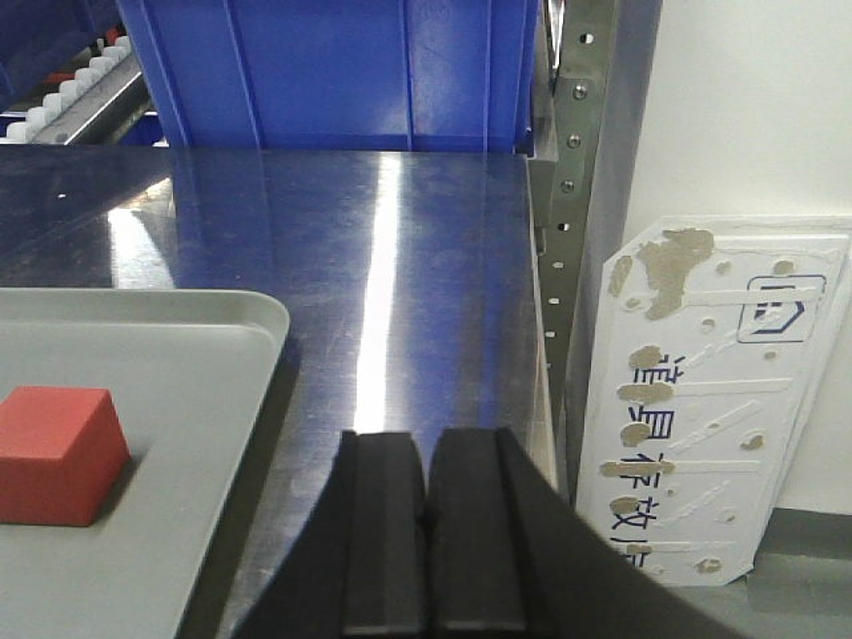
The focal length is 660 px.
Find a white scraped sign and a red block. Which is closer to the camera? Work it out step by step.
White scraped sign: at (706, 400), depth ~ 92.5 cm
Red block: at (53, 454), depth ~ 22.2 cm
Compare the depths: 22.2 < 92.5
Closer to the camera: red block
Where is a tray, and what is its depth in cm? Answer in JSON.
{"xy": [160, 345], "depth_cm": 33.1}
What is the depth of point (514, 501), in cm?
9.1
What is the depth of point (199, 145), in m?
0.603
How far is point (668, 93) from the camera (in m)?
0.751
